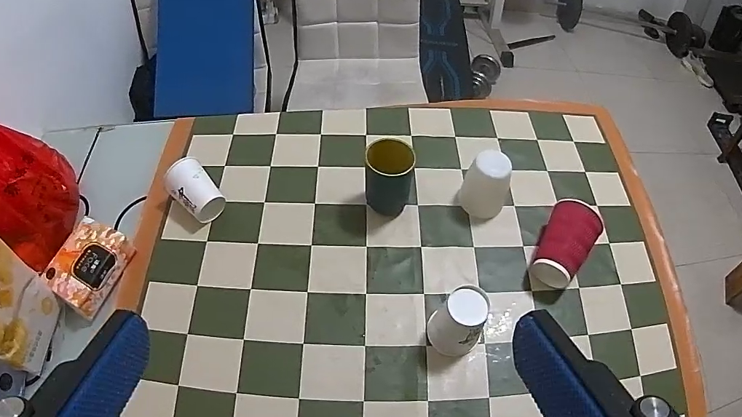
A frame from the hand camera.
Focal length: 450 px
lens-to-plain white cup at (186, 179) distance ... 26.6 inches
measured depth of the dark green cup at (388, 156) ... 25.9 inches
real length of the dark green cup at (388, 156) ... 4.7 inches
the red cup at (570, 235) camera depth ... 22.6 inches
